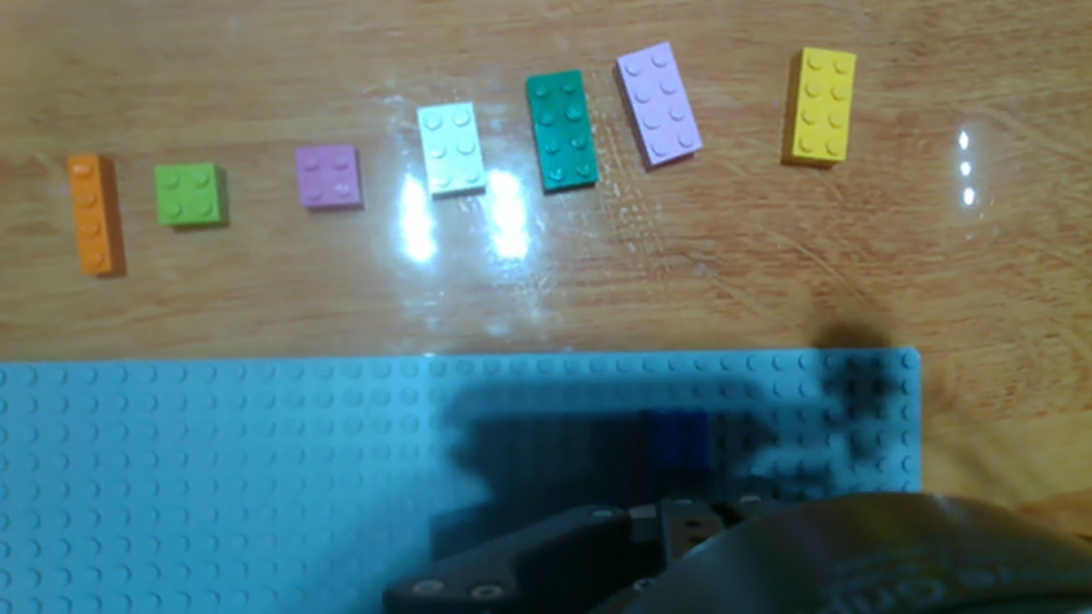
Can you estimate how far the baseplate at (232, 486) is from the orange brick at (89, 167)? Report lengths in centimetres.
9.5

What's the physical length of the orange brick? Report lengths in centimetres.
3.2

